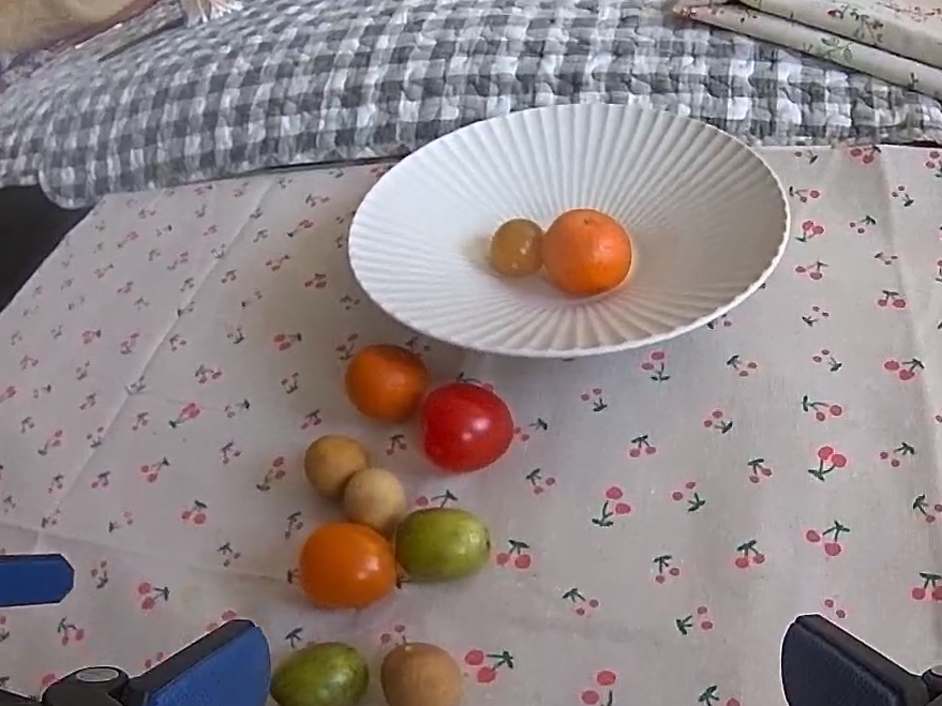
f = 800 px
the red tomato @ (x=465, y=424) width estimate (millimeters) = 37
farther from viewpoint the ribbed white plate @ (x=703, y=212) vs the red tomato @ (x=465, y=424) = ribbed white plate
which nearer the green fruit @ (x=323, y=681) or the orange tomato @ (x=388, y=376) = green fruit
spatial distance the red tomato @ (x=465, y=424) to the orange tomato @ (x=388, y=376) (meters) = 0.047
